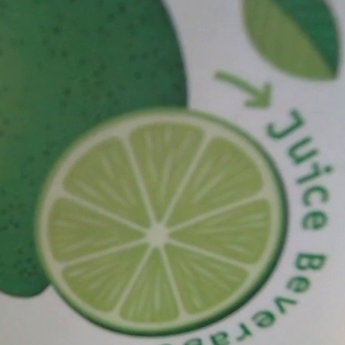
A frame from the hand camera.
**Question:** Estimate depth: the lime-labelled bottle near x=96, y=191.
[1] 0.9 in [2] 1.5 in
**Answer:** [2] 1.5 in

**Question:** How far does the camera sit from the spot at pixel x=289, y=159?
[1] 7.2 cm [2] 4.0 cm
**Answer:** [2] 4.0 cm

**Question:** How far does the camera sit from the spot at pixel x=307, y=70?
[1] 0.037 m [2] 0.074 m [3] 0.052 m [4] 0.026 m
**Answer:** [1] 0.037 m

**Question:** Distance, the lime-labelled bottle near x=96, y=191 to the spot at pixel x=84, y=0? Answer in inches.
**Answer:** 0.7 in

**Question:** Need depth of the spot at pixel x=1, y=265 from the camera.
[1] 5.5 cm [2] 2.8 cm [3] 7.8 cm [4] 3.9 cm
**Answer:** [4] 3.9 cm

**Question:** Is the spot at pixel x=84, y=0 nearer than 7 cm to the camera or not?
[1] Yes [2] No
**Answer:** [1] Yes

